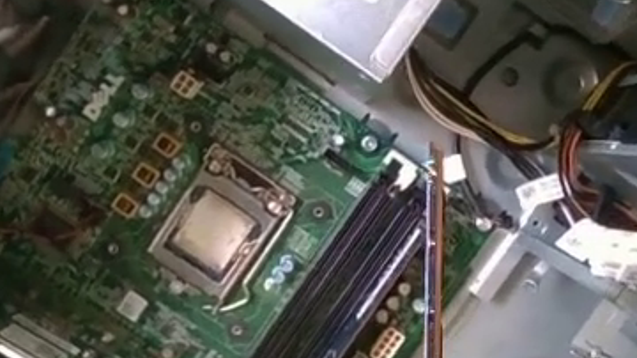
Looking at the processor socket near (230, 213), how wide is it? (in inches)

1.9 inches.

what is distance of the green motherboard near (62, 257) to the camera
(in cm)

35.5 centimeters.

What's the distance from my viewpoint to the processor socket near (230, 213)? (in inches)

13.9 inches.

